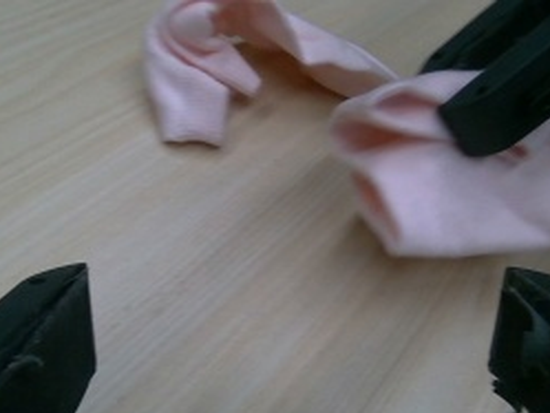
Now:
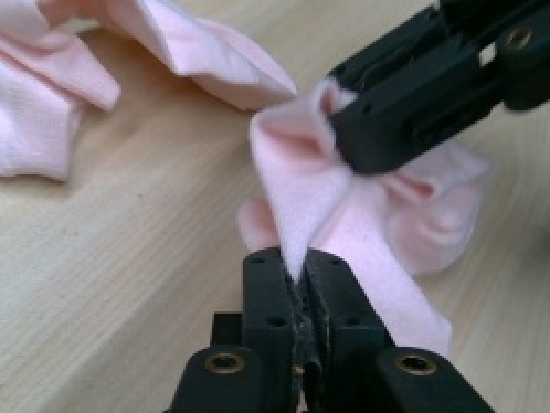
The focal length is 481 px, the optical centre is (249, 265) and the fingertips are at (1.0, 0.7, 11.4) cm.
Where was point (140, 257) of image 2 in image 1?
[278, 202]
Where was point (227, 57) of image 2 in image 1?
[345, 51]
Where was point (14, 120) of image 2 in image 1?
[185, 100]
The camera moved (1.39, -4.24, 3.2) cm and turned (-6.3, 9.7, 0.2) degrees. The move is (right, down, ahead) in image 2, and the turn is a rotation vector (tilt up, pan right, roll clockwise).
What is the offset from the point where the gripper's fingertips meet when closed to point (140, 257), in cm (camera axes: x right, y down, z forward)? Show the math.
Match in image 1: (278, 202)
Lens distortion: small
Corrected for the turn = (278, 202) rotated by (6.3, -9.7, -0.2) degrees = (196, 147)
Parallax in y = 147 − 257 = -110 px
Pixels from centre = 147 − 265 = -118 px
Depth = (focal length × move down − pixels from centre × move ahead) / parallax = (481 × (-4.24) − (-118) × 3.2) / (-110) = (-2039.44 − (-377.6)) / (-110) = -1661.84 / (-110) = 15.1 cm
Right of the camera = (x − centre x) × depth / focal length = (140 − 249) × 15.1 / 481 = -3.4 cm
Down from the camera = (y − centre y) × depth / focal length = (257 − 265) × 15.1 / 481 = -0.3 cm
Offset = (right, down, depth) − fingertips = (-3.4, -0.3, 15.1) − (1.0, 0.7, 11.4) = (-4.4, -1.0, 3.7) cm
Would closing now pinch that exact spot? no
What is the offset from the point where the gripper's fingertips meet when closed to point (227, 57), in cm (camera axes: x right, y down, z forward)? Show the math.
Match in image 1: (345, 51)
Lens distortion: small
Corrected for the turn = (345, 51) rotated by (6.3, -9.7, -0.2) degrees = (264, -11)
Parallax in y = -11 − 57 = -68 px
Pixels from centre = -11 − 265 = -276 px
Depth = (focal length × move down − pixels from centre × move ahead) / parallax = (481 × (-4.24) − (-276) × 3.2) / (-68) = (-2039.44 − (-883.2)) / (-68) = -1156.24 / (-68) = 17.0 cm
Right of the camera = (x − centre x) × depth / focal length = (227 − 249) × 17.0 / 481 = -0.8 cm
Down from the camera = (y − centre y) × depth / focal length = (57 − 265) × 17.0 / 481 = -7.4 cm
Offset = (right, down, depth) − fingertips = (-0.8, -7.4, 17.0) − (1.0, 0.7, 11.4) = (-1.8, -8.1, 5.6) cm
Would closing now pinch that exact spot? no
